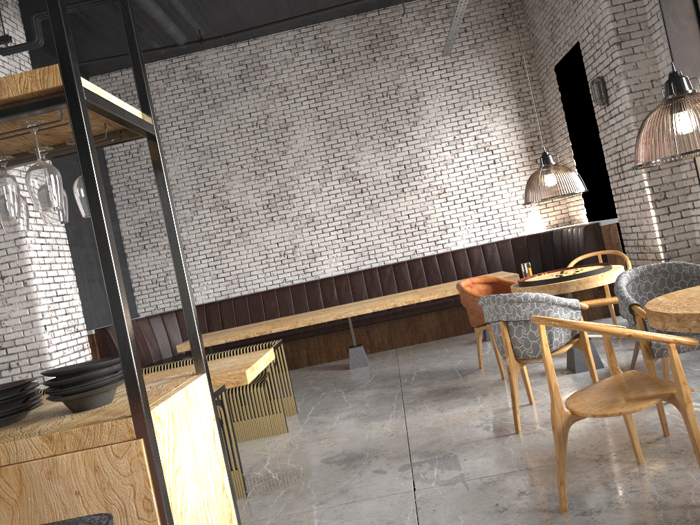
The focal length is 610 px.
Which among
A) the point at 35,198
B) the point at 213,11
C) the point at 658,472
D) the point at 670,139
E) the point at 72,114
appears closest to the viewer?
the point at 72,114

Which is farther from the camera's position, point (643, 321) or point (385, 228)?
point (385, 228)

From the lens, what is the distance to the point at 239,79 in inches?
372

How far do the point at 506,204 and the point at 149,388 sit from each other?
7.86 metres

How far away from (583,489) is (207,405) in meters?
1.93

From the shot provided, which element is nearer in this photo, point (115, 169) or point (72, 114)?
point (72, 114)

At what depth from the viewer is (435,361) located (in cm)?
692

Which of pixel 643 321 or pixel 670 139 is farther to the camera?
pixel 670 139

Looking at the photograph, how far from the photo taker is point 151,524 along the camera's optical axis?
1.68 meters

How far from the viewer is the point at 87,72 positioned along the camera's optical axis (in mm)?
9353

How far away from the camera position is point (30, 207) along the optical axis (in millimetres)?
6192

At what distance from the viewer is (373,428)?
4.81 metres

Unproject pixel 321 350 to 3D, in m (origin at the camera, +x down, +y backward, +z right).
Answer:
(1.22, -8.47, -0.39)

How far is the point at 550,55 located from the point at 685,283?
563 centimetres

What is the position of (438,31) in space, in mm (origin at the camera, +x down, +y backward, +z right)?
(-3531, -9275, 1349)

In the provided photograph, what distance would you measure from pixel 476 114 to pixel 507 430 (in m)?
6.24

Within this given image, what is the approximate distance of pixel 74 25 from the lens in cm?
776

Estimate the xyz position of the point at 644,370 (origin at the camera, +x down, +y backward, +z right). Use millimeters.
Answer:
(844, -4818, 2312)

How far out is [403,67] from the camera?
932 centimetres

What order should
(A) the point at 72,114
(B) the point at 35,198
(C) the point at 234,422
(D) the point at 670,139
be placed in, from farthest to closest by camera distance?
(D) the point at 670,139 > (C) the point at 234,422 > (B) the point at 35,198 > (A) the point at 72,114

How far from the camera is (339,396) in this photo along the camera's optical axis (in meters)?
6.21

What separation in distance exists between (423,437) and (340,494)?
929mm

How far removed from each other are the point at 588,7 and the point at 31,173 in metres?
5.81
